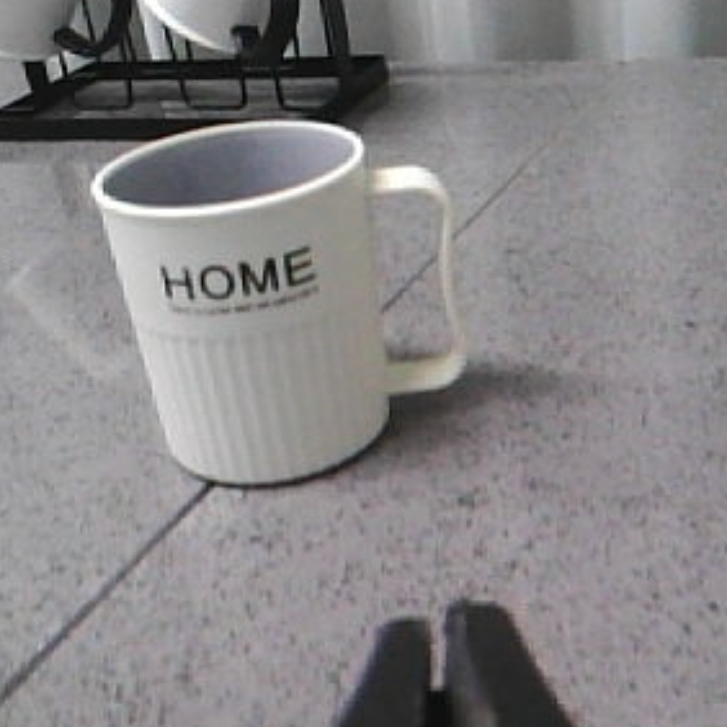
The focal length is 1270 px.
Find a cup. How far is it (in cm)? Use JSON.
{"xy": [235, 225], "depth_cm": 35.1}
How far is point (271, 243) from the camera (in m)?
0.357
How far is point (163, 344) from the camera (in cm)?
38.0
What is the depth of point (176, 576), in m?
0.363
